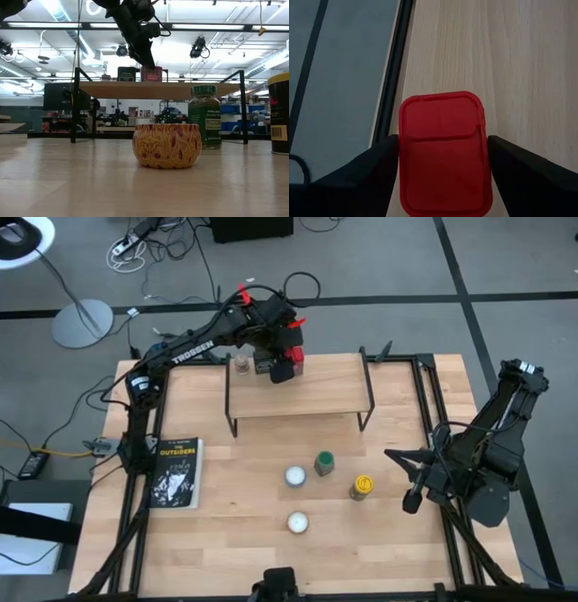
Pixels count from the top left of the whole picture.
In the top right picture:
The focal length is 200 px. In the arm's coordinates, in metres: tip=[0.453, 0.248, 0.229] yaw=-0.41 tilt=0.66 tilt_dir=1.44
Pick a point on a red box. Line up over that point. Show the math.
Red box: at (444, 153)
Spot straight below the gripper: (444, 144)
Gap right in the image ≈ 0.001 m
Gap up in the image ≈ -0.006 m
Image right, in the arm's axes = (cos(yaw), sin(yaw)) = (cos(-0.41), sin(-0.41)) = (0.917, -0.399)
Image up, in the arm's axes = (-sin(yaw), cos(yaw)) = (0.399, 0.917)
Move = gap right × image right + gap up × image up = 0.001 × (0.917, -0.399) + (-0.006) × (0.399, 0.917) = (-0.001, -0.006) m
Goal = tip + move = (0.453, 0.248) + (-0.001, -0.006) = (0.452, 0.242) m
Distance to move = √((-0.001)² + (-0.006)²) = 0.006 m
Lined up before moving (within 0.02 m)? 0.006 < 0.02, so yes
